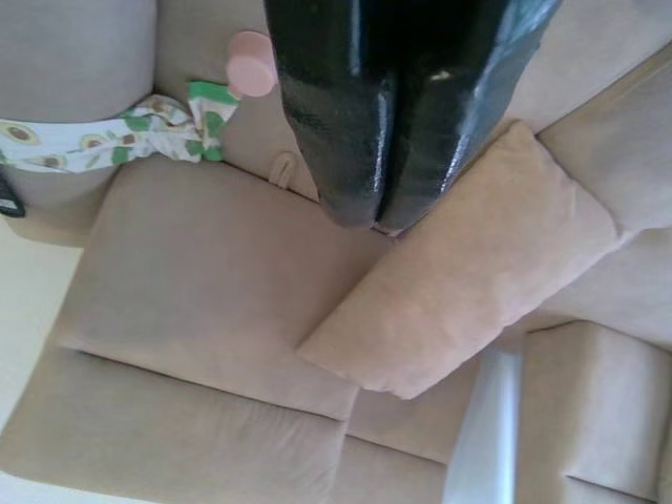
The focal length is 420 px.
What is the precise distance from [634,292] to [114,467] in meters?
1.103

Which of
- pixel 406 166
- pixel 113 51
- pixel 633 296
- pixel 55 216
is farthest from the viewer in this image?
pixel 633 296

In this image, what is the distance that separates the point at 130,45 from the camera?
524mm

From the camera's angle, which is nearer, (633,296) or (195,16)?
(195,16)

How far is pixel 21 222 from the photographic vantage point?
81.0 cm

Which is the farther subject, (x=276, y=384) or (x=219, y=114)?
(x=276, y=384)

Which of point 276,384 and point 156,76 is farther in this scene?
point 276,384

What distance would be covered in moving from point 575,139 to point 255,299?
2.004 ft

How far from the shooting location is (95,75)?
51.5cm

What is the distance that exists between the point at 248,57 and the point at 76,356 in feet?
1.887

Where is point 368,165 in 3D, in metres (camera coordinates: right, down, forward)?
(0.004, -0.015, 0.068)

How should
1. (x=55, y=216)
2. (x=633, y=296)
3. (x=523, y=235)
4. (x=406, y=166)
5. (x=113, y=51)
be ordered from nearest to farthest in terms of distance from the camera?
(x=406, y=166) → (x=113, y=51) → (x=523, y=235) → (x=55, y=216) → (x=633, y=296)

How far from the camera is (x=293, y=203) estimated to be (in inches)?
33.99

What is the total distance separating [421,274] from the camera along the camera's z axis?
696mm

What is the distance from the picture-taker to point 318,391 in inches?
33.92

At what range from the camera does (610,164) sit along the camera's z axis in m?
0.636

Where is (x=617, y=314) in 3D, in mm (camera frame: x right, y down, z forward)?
(691, 139, 1042)

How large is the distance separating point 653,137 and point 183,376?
2.786ft

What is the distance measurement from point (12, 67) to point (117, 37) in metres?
0.117

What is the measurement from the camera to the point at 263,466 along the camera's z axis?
31.58 inches

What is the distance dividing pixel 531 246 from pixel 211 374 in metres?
0.608

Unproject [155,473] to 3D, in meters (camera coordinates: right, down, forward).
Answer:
(-0.324, 0.376, 0.728)

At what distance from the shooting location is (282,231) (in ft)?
2.783
